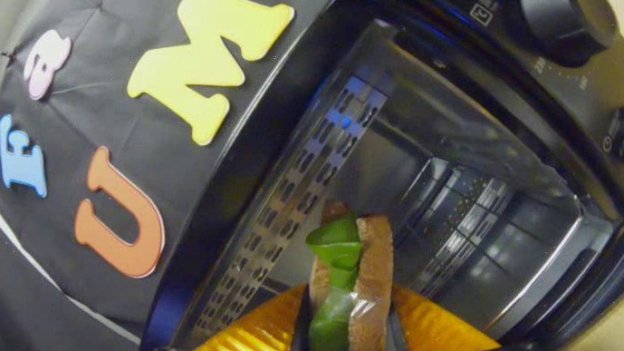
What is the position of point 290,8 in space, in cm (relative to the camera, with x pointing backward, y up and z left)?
(-50.0, 38.1, 5.1)

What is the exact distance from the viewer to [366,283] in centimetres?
10.8

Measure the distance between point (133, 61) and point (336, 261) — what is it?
698 mm

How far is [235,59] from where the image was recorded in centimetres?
52.8

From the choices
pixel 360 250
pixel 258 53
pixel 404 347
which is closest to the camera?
pixel 404 347

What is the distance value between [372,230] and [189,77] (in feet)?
1.869

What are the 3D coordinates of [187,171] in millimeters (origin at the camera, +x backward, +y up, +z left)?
(-572, 8, 262)

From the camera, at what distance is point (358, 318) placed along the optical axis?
101 mm

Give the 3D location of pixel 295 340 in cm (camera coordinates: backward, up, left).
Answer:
(-8.7, -6.5, 0.7)

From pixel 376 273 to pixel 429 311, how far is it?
0.030 metres

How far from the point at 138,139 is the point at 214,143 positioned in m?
0.192

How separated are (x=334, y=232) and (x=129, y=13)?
789mm

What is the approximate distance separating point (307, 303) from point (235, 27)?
1.938 ft

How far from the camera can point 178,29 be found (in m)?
0.525

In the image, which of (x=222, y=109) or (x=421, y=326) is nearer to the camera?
(x=421, y=326)

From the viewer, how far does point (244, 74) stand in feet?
1.745

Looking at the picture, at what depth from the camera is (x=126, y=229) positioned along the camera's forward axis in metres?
0.580

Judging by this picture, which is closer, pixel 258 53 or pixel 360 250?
pixel 360 250

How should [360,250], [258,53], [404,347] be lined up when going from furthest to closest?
[258,53], [360,250], [404,347]

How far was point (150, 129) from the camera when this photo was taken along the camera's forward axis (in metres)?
0.563

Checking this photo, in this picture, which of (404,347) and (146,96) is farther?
(146,96)

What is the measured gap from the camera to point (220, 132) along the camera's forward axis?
0.565 m

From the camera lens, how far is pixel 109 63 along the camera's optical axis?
1.789 ft
